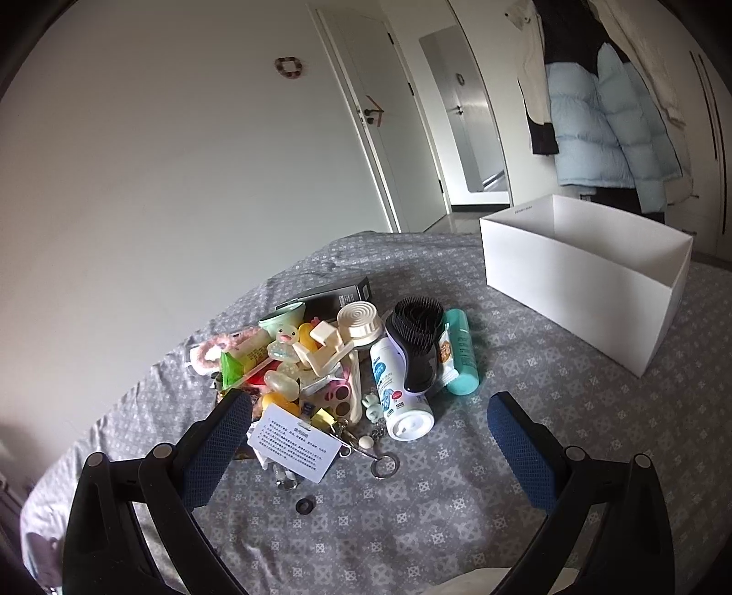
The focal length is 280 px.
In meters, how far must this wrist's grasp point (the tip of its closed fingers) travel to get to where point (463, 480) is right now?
0.15

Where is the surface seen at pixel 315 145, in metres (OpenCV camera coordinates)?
(-0.287, -0.925, 1.385)

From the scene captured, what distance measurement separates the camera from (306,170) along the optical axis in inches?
54.52

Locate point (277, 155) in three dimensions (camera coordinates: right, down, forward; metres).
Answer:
(-0.457, -0.790, 1.250)

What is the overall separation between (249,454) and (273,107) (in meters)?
1.55

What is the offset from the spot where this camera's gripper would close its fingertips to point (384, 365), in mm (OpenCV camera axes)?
(18, 24, 170)

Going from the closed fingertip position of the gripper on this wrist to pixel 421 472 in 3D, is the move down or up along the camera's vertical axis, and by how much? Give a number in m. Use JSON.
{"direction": "down", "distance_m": 0.110}

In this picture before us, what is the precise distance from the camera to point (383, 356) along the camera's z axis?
0.31m

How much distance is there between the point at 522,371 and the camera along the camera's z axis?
0.27 meters

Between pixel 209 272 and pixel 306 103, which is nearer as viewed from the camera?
pixel 209 272

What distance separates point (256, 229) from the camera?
1262 mm

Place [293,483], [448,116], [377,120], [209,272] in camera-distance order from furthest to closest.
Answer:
[448,116] → [377,120] → [209,272] → [293,483]

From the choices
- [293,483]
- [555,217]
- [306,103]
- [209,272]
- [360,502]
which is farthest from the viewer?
[306,103]

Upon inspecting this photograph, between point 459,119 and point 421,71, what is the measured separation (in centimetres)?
78.9

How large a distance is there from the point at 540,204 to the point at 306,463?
1.707 feet

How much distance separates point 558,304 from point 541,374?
9.5cm

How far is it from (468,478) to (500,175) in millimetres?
2904

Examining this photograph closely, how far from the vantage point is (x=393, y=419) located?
24.0cm

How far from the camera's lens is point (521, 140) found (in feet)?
3.74

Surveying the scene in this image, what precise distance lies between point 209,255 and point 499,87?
1.71 meters

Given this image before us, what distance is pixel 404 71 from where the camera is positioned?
1.71 meters

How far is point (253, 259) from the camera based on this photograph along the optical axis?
4.203 feet

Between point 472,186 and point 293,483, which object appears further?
point 472,186

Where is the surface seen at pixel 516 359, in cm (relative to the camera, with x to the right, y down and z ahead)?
(17.0, 5.7, 28.6)

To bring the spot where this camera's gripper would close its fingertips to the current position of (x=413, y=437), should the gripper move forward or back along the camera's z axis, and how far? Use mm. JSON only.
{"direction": "forward", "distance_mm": 123}

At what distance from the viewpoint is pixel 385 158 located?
1736 millimetres
